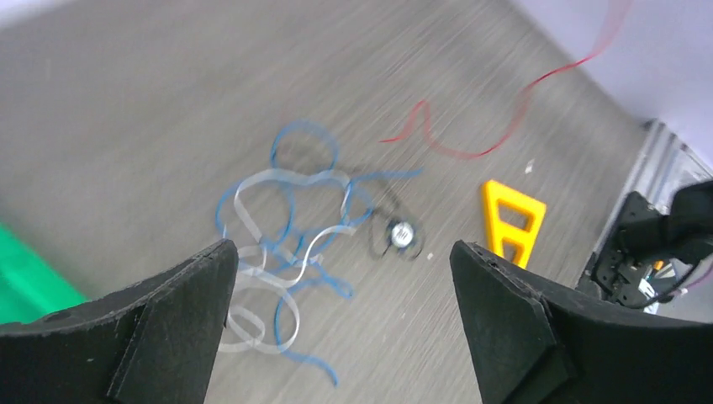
(1) the bright green bin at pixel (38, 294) less than 20cm from the end effector fingertips
True or false?
Solution: False
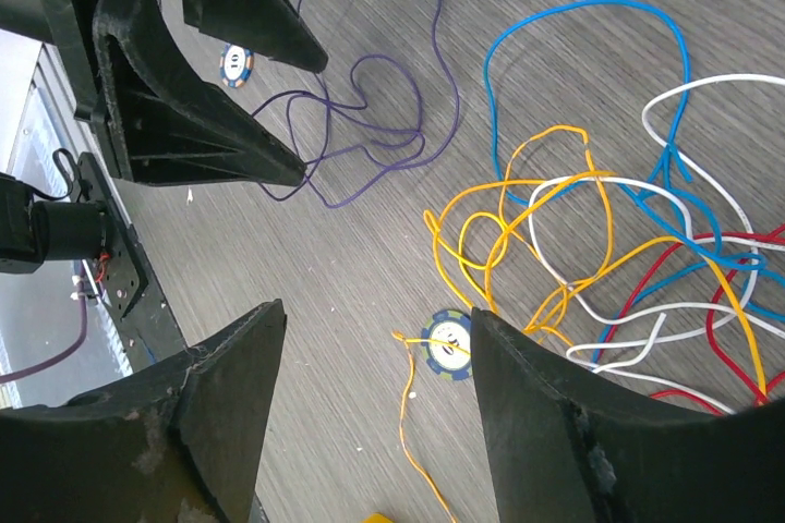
(2) the poker chip at pixel (447, 327) less than 30cm from the end effector fingertips
True or false?
Solution: True
